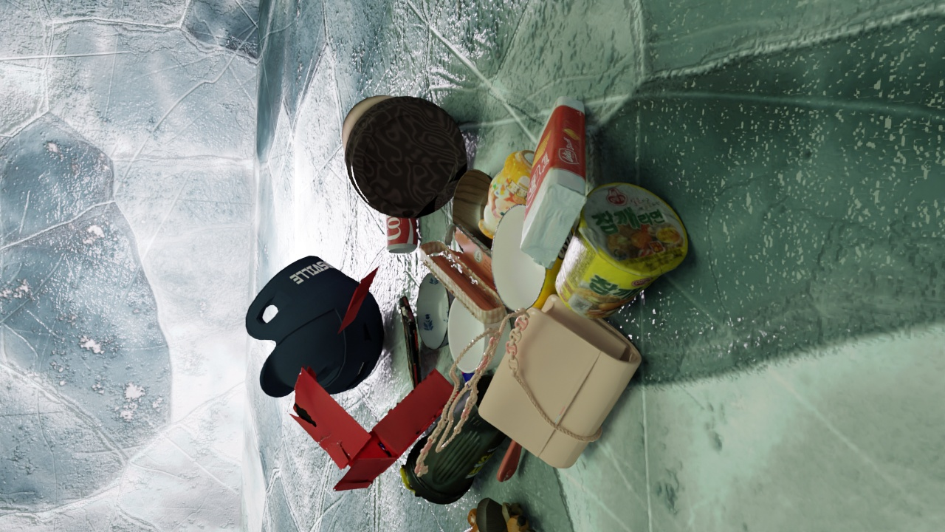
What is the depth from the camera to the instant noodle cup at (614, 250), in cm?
62.1
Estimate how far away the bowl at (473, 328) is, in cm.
87.1
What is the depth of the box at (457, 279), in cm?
84.7
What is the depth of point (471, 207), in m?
0.87
